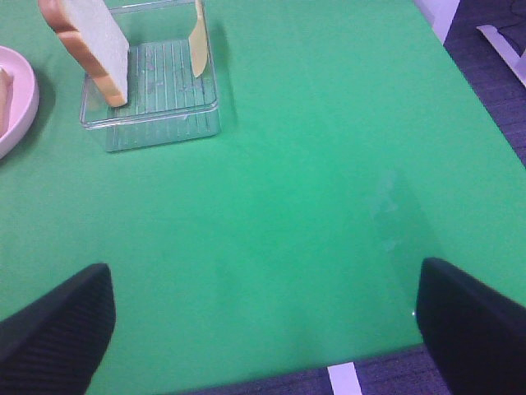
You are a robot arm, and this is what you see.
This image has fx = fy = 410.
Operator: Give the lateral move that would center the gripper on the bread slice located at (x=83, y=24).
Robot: 16.3 cm left
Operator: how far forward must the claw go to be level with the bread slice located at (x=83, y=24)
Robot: 32.1 cm
